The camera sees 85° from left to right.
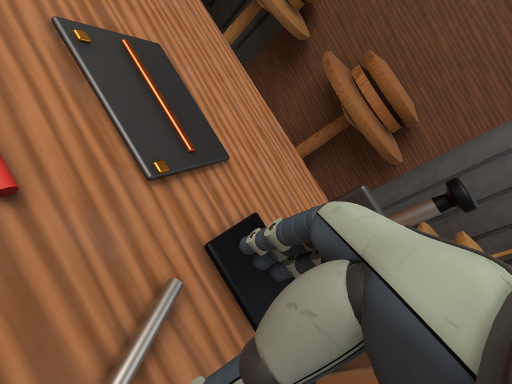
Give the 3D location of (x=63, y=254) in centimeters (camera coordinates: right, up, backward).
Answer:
(-15.0, -4.9, -21.8)

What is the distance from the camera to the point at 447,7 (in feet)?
6.631

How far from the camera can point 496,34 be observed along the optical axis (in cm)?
193.5

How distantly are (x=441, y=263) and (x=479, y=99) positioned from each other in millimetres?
2653

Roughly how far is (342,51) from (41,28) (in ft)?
8.320

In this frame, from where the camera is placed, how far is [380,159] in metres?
2.479

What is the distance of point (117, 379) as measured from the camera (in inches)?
7.58

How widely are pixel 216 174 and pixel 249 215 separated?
0.250 feet

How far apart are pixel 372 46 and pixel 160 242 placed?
8.484 feet

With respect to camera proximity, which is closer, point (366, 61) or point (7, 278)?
point (7, 278)

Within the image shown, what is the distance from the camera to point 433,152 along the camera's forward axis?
7.475ft

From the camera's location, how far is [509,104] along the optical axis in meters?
1.992

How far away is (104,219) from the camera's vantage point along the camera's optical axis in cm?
25.5

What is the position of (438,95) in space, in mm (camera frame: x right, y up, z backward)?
(1409, 745, -2171)

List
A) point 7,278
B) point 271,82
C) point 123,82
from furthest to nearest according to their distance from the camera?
point 271,82 → point 123,82 → point 7,278

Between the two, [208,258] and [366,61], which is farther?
[366,61]

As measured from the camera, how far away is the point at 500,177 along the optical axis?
2.171 m

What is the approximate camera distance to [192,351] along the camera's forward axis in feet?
0.837

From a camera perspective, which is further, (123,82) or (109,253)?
(123,82)

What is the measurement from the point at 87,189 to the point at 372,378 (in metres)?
0.342

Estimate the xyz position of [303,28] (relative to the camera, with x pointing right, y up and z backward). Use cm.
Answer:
(38.0, 130.8, -225.0)

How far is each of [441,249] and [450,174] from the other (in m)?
2.745

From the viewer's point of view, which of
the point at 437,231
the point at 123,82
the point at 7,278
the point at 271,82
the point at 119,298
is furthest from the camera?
the point at 271,82
